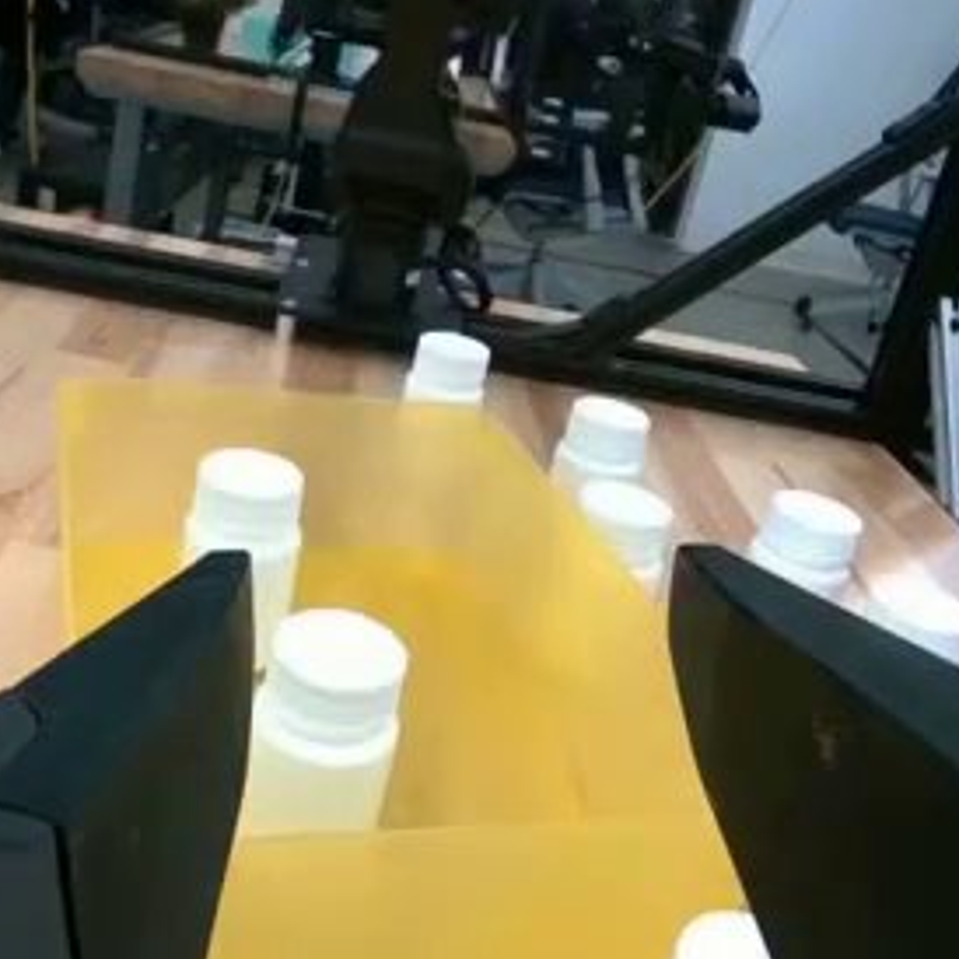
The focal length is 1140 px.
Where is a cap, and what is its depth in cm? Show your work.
Position in the image: (810, 530)
Edges: (770, 516), (855, 548)
Size in pixels = √((855 - 770)² + (548 - 516)²) = 91 px
Real size ≈ 3.4 cm
Depth = focal length × real size / size in pixels = 1140 × 3.4 / 91 = 42.6 cm
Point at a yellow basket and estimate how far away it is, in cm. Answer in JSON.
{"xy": [530, 876], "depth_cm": 26.2}
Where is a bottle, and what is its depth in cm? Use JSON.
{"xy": [330, 701], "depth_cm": 28.1}
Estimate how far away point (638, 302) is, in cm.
77.5
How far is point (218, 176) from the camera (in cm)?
207.4
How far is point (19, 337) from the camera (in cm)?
65.3
